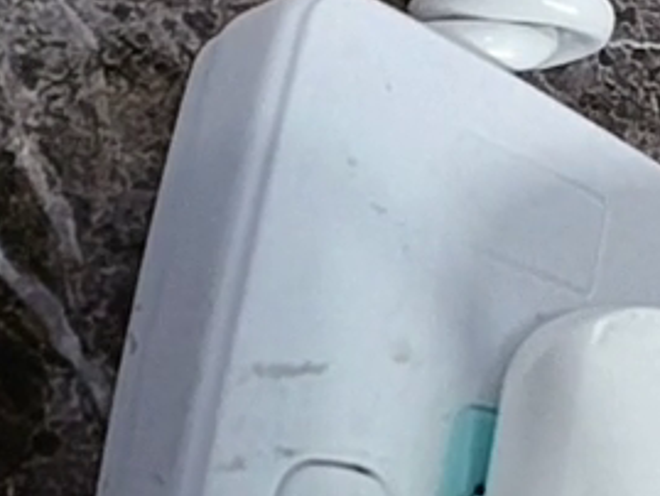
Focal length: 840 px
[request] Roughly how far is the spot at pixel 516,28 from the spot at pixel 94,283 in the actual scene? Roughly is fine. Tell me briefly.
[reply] Around 7 centimeters.
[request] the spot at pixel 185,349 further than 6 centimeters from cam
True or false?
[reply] true
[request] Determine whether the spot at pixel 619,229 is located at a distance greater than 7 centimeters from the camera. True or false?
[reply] true
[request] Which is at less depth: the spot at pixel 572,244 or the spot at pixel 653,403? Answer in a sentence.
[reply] I'd say the spot at pixel 653,403.
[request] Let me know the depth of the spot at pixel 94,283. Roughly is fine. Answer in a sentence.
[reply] It's 11 centimeters away.
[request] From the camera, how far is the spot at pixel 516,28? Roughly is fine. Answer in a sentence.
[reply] The depth is 12 centimeters.
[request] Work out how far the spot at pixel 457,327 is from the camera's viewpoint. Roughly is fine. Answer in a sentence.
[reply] That's 10 centimeters.
